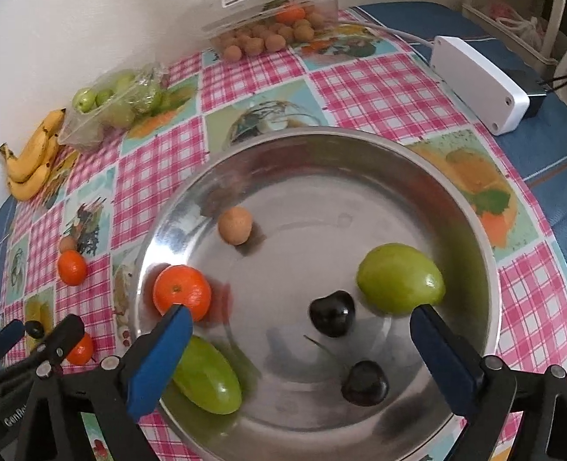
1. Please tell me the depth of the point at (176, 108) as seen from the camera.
About 29.0 cm
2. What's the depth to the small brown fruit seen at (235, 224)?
About 18.0 cm
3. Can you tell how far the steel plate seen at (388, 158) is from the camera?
About 16.3 cm
